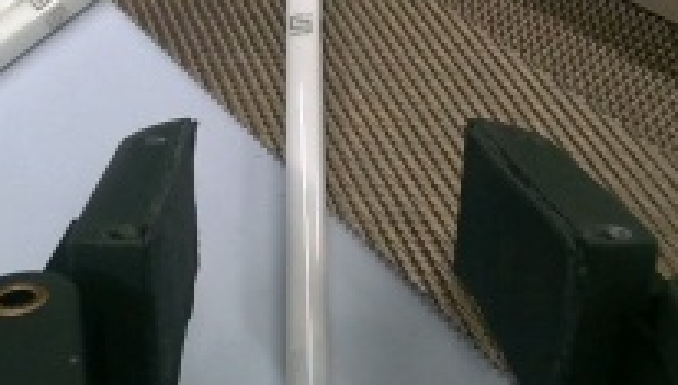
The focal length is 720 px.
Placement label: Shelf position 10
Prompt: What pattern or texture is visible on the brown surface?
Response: The brown surface has a woven texture with alternating dark and tan stripes.

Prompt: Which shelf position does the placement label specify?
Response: Shelf position 10

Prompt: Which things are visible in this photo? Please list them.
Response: Two dark gripper fingers, a white rod, part of another white object, a brown woven surface and a pale bluish surface

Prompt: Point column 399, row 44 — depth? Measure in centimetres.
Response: 14.5

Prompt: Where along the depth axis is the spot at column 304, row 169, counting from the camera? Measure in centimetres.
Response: 12.7

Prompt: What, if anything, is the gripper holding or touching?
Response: The gripper does not appear to be holding or touching anything, as its fingers are open on either side of a white rod.

